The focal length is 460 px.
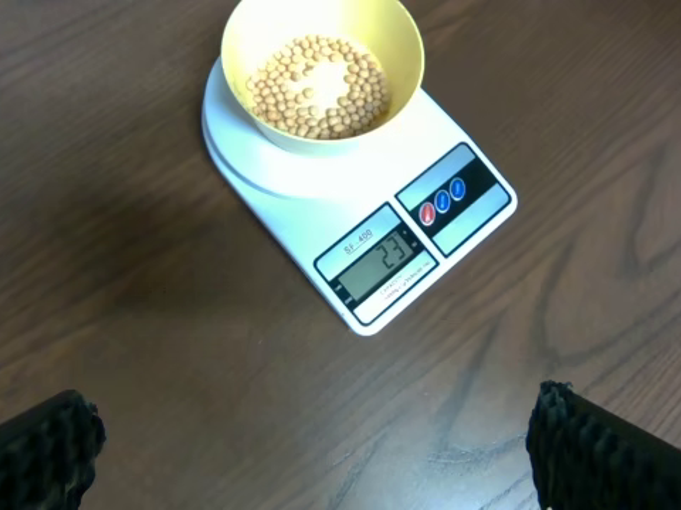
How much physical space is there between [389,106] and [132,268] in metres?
0.204

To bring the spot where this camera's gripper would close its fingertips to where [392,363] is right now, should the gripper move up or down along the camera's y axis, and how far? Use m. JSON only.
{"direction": "down", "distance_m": 0.038}

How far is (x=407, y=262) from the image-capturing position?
0.309 meters

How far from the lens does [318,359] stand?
0.998 ft

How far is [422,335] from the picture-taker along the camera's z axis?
314 mm

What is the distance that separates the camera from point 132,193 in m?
0.322

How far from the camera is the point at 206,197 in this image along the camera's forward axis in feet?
1.069

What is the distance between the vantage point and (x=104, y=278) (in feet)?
1.001

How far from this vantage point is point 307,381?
30.0 cm

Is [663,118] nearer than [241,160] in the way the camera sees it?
No

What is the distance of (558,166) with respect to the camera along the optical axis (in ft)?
1.169

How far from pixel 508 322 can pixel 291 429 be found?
0.163 meters

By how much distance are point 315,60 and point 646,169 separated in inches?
10.44

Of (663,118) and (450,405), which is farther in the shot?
(663,118)

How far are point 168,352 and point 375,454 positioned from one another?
149 millimetres

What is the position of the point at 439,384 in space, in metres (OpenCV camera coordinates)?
(0.065, 0.086, 0.307)

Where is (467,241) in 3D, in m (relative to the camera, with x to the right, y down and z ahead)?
(0.086, -0.009, 0.319)

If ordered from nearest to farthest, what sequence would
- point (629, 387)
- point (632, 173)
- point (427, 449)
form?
point (427, 449)
point (629, 387)
point (632, 173)

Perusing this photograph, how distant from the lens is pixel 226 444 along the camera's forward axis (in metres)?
0.286

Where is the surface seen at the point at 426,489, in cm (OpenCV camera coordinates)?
(5.3, 14.7, 29.0)

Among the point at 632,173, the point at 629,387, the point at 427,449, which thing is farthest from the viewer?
the point at 632,173

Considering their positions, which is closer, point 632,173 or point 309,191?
point 309,191

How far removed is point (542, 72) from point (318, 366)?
0.958 ft

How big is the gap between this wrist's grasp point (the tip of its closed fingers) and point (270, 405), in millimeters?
213

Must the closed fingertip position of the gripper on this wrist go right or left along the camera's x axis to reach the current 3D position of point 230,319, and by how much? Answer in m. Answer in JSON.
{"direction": "left", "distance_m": 0.068}

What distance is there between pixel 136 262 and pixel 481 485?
269 mm

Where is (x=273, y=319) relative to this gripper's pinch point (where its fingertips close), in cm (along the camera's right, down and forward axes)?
(-4.0, 1.0, 21.3)
